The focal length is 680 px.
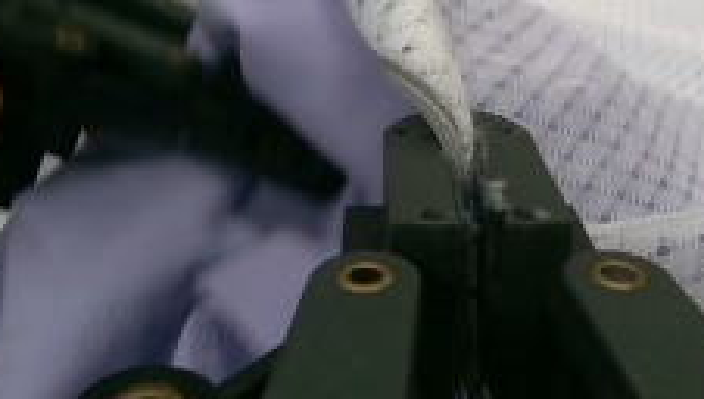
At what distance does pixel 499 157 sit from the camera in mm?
93

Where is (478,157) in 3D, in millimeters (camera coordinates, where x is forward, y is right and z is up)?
(96, 18, 6)

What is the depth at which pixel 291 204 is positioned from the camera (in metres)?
0.140

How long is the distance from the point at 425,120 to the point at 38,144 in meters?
0.084

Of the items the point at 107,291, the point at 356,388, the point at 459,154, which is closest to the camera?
the point at 356,388

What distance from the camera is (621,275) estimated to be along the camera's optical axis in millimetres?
71

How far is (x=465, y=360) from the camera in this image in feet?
0.283

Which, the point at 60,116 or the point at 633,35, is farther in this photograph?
the point at 633,35

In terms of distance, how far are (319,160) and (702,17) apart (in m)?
0.211

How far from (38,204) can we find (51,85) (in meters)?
0.028

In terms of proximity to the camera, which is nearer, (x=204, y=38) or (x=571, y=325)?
(x=571, y=325)

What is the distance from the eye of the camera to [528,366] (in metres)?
0.080

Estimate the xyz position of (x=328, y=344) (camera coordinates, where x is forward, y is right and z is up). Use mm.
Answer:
(63, -2, -13)

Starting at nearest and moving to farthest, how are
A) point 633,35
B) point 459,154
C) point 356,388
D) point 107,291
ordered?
point 356,388 → point 459,154 → point 107,291 → point 633,35

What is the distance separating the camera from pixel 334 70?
0.123 meters

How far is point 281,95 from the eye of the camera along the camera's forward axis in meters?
0.126

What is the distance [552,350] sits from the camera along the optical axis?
0.077 metres

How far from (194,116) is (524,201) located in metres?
0.069

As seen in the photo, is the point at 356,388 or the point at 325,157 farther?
the point at 325,157

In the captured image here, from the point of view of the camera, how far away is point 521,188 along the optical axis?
85mm

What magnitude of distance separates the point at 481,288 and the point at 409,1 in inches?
2.39

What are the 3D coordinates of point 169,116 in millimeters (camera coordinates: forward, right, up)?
(127, -33, 15)

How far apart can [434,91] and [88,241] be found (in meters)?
0.071
